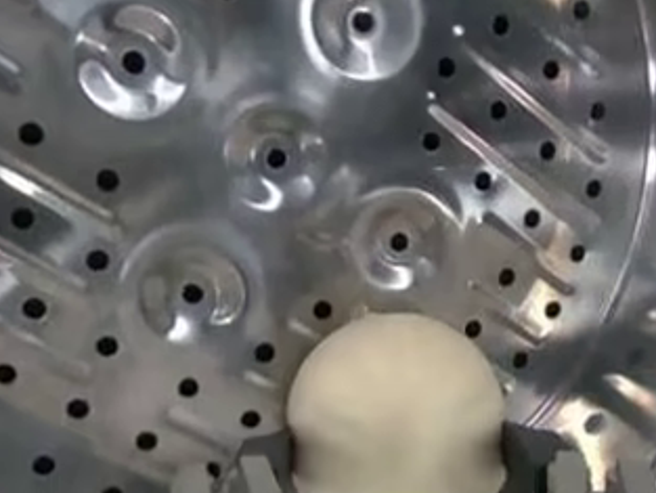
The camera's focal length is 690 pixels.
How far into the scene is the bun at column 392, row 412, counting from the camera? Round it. 22cm.
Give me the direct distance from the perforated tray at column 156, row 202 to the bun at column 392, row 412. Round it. 10cm.
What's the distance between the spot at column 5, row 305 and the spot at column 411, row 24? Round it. 16cm.
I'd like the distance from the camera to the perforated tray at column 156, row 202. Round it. 22cm.
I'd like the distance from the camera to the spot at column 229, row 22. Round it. 22cm.
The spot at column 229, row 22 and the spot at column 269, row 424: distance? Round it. 13cm.
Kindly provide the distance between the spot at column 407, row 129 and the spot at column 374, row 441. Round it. 10cm.
